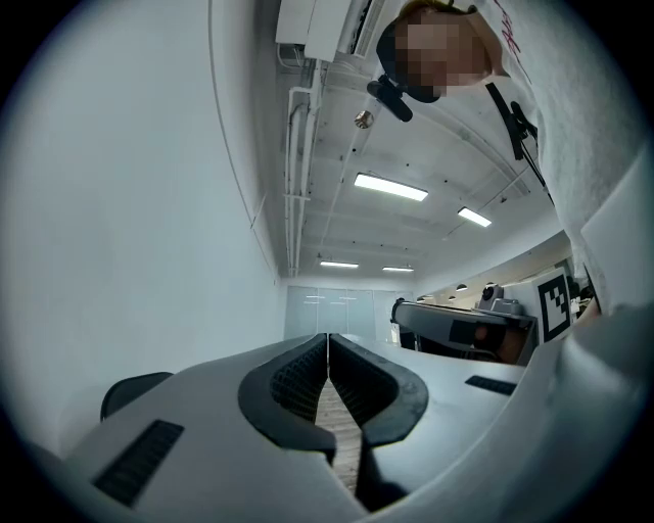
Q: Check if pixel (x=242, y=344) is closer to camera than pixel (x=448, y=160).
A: yes
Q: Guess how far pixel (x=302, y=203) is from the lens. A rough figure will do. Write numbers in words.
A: two hundred eighteen centimetres
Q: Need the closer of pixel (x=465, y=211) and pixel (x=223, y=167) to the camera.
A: pixel (x=223, y=167)
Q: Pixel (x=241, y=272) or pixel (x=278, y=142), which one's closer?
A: pixel (x=241, y=272)
